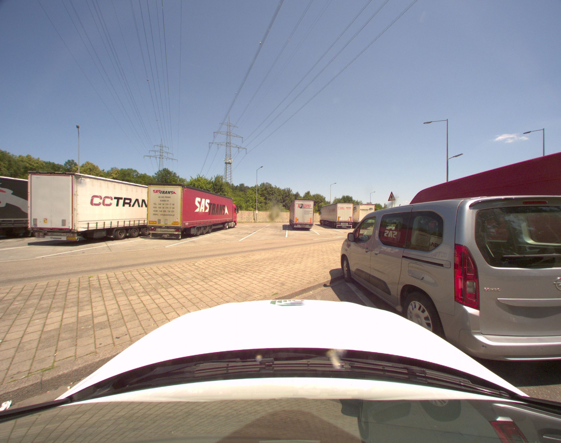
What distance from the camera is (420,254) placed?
2524mm

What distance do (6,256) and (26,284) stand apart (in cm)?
806

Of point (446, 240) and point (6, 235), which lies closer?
point (446, 240)

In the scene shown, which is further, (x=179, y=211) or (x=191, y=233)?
(x=191, y=233)

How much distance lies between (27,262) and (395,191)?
2085cm

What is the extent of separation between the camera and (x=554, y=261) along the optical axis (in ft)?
6.76

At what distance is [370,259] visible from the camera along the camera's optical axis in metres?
3.78

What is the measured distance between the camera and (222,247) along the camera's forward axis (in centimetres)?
1162

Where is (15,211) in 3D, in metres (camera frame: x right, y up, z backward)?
(-17.81, 0.55, -13.92)

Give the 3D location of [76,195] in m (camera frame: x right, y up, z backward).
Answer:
(-11.43, 1.35, -11.55)

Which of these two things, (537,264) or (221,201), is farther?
(221,201)

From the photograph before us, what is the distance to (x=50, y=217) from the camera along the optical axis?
1148 cm

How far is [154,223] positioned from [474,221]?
1724 centimetres

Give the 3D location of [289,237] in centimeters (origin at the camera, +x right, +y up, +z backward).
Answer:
(42, -152, -1863)

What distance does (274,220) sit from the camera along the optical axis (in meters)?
52.7

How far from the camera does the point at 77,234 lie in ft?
38.6

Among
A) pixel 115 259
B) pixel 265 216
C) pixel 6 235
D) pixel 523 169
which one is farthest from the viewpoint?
pixel 265 216

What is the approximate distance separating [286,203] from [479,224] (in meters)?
57.1

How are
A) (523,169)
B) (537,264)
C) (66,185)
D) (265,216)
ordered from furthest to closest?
(265,216) → (66,185) → (523,169) → (537,264)

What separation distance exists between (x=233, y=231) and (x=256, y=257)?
16297 mm

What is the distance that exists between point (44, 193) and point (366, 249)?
16596 millimetres

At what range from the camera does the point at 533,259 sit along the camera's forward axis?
1.98 meters

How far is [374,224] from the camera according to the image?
12.6ft
